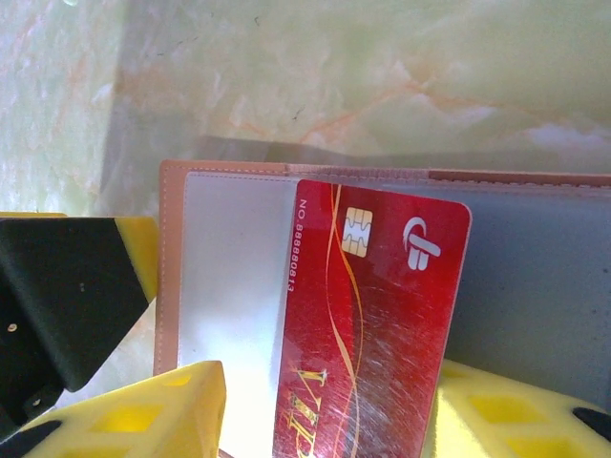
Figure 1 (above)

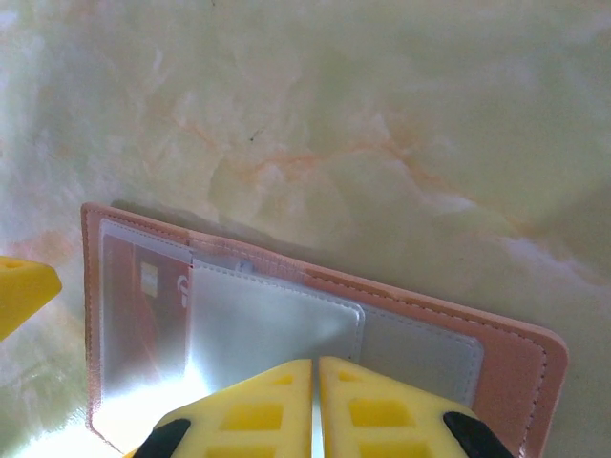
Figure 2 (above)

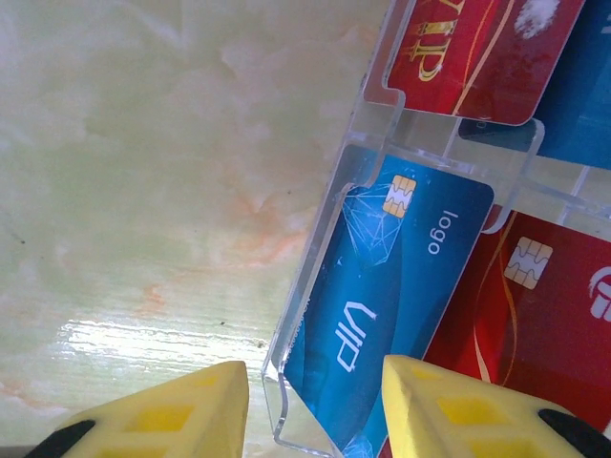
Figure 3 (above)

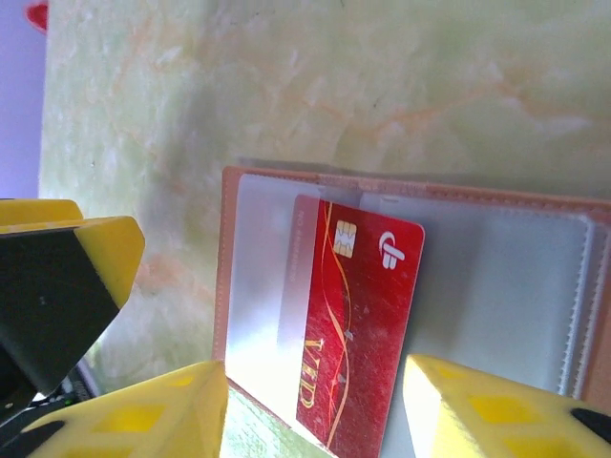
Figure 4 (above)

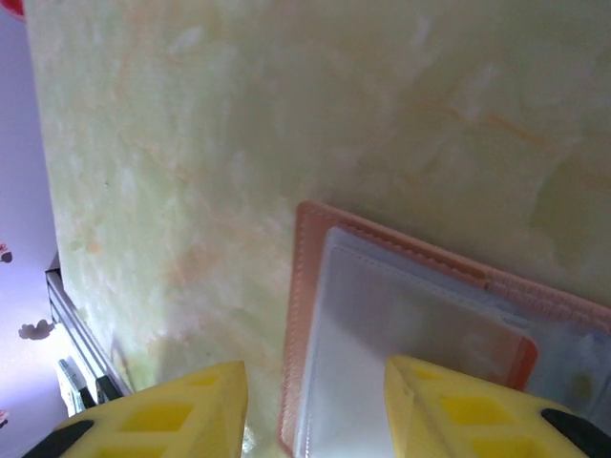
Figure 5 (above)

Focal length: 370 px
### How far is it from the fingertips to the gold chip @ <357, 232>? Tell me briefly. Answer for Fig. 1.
I estimate 3.8 cm.

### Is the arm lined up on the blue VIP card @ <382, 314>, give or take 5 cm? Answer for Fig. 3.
yes

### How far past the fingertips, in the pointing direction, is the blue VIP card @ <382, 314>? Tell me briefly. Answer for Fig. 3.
About 1.6 cm along the axis.

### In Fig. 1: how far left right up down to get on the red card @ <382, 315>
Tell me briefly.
You'd go 1.4 cm to the right and 2.1 cm up.

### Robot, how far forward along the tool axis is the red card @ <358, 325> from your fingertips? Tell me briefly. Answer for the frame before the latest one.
It's 3.0 cm.

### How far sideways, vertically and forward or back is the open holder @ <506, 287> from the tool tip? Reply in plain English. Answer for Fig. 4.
Approximately 5.0 cm to the right, 1.8 cm up and 1.3 cm forward.

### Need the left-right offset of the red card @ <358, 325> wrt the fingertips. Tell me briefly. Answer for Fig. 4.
Around 1.5 cm to the right.

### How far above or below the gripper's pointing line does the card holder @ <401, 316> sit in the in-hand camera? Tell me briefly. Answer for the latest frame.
A correction of 1.1 cm up.

